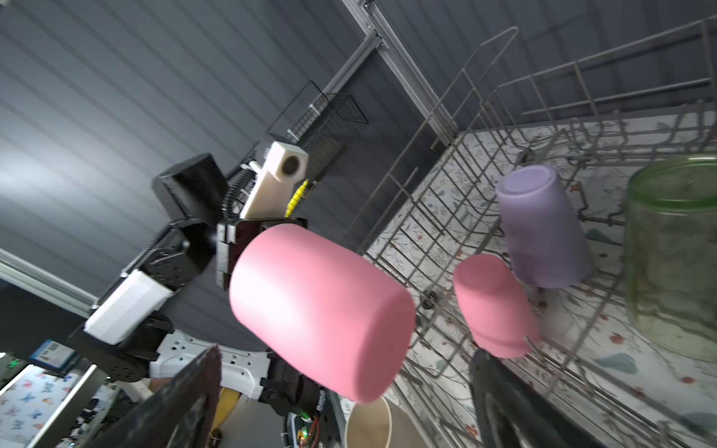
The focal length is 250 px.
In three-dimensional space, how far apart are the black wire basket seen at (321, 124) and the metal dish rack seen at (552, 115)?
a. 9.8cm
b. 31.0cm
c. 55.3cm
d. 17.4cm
c. 55.3cm
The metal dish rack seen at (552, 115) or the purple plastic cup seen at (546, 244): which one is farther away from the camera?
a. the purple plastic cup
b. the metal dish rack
b. the metal dish rack
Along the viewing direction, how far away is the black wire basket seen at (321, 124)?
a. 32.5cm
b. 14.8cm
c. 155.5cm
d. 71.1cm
d. 71.1cm
